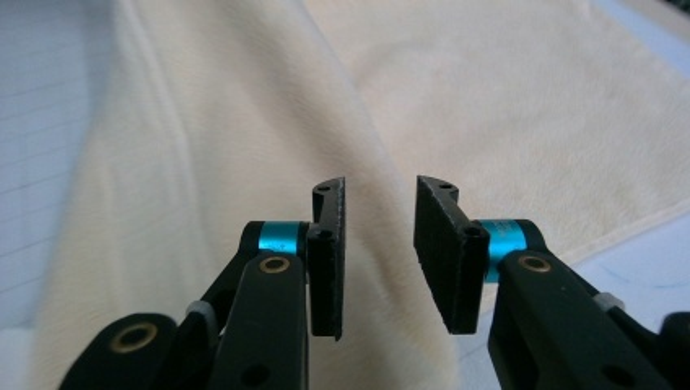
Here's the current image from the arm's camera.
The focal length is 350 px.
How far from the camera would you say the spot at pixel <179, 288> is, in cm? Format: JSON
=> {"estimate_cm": 16.1}
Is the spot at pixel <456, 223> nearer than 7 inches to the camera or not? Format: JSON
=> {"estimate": true}
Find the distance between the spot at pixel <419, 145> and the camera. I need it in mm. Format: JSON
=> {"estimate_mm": 211}
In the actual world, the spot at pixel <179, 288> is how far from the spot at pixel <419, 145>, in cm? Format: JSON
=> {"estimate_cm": 14.9}
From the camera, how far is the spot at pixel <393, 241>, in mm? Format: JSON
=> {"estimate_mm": 171}
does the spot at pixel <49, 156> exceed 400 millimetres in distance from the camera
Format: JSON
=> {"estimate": false}
